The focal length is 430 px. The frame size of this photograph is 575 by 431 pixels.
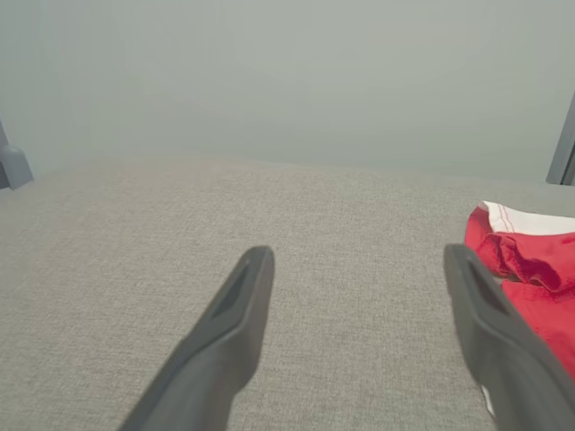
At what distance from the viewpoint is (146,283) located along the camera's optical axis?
0.29m

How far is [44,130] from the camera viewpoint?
793 millimetres

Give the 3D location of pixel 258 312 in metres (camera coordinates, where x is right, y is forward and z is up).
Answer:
(-0.006, 0.090, -0.020)

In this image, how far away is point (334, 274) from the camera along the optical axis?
0.28 metres

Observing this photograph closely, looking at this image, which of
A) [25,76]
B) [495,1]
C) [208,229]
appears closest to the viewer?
[208,229]

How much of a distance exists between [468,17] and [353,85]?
0.19m

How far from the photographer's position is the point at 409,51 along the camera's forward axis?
2.060 feet

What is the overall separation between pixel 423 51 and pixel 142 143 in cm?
48.1

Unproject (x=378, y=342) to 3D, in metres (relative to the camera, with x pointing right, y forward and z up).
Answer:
(0.050, 0.230, -0.071)

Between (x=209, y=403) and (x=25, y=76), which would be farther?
(x=25, y=76)

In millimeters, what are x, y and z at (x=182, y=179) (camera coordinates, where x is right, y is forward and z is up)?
(-98, 433, 34)

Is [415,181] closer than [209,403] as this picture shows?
No

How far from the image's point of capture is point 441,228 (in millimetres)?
326

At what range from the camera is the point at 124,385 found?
22.3 centimetres

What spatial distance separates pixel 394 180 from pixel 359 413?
26.8 cm

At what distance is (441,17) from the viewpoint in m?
0.60

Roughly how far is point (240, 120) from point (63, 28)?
28.4 cm

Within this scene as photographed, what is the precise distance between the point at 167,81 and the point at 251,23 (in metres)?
0.16

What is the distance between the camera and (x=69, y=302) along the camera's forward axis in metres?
0.28

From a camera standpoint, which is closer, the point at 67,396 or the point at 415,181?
the point at 67,396

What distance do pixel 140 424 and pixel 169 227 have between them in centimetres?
29.2

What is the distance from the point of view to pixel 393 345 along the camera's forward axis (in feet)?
0.75

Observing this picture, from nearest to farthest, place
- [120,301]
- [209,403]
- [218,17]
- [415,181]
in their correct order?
[209,403], [120,301], [415,181], [218,17]
